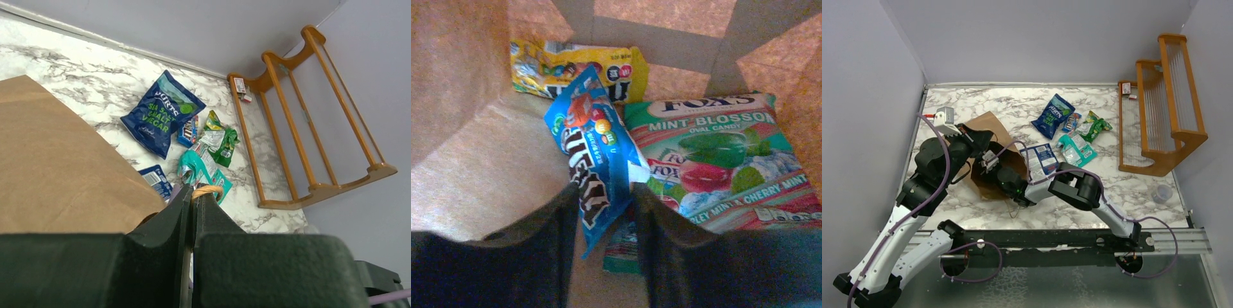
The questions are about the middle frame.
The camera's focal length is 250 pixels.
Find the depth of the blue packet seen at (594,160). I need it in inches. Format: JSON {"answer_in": 6.6}
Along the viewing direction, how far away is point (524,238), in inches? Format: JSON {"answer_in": 2.7}
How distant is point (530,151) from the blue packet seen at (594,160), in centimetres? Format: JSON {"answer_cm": 6.6}
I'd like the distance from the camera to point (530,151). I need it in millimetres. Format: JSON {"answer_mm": 204}
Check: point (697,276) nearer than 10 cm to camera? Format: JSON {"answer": true}
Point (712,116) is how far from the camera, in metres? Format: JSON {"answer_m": 0.201}
